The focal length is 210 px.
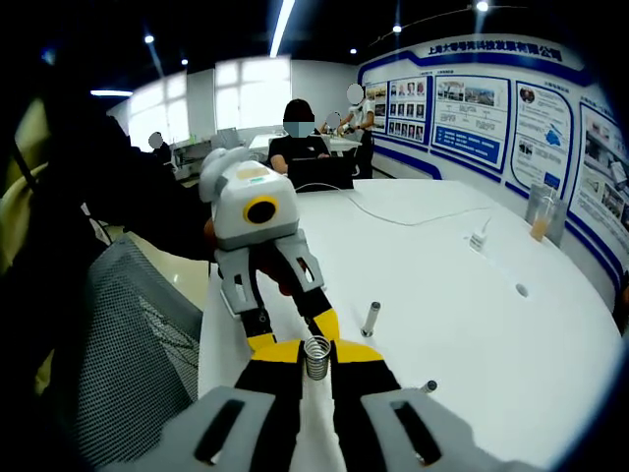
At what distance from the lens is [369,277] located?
33.7cm

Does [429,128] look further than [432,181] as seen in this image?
Yes

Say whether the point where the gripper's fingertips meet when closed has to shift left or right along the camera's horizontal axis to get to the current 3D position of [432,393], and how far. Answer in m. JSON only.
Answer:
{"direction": "right", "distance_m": 0.129}

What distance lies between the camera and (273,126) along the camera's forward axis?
390.1cm

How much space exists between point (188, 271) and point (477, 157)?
310.7cm

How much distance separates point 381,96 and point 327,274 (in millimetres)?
4053

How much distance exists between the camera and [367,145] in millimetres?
2108

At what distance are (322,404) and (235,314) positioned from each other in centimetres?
13.5

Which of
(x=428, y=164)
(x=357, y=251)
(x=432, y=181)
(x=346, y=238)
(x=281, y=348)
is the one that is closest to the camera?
(x=281, y=348)

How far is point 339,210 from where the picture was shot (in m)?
0.56

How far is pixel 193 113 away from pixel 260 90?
156.5 cm

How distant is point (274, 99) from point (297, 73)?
80.6 centimetres

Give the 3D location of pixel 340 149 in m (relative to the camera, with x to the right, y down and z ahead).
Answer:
(0.236, -0.977, 2.006)

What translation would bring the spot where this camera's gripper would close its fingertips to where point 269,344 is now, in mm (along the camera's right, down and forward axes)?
(-41, 15, 16)

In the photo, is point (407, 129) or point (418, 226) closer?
point (418, 226)

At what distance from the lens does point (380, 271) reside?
0.35m

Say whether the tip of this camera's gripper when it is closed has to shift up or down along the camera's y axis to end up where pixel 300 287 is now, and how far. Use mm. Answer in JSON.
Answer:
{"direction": "up", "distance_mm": 24}

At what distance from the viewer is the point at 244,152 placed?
0.17 meters

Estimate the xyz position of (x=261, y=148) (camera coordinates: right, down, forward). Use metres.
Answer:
(-0.541, -0.913, 1.808)

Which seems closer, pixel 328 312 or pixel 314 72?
pixel 328 312

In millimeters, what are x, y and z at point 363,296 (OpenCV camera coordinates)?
(69, 81, 303)

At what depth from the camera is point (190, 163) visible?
12.008 feet

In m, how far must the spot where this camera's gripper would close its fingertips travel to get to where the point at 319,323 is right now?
0.04

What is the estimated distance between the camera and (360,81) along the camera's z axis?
3.53 meters

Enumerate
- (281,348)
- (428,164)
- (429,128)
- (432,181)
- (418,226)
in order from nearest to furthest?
1. (281,348)
2. (418,226)
3. (432,181)
4. (429,128)
5. (428,164)

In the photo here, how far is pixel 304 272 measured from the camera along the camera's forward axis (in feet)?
0.61
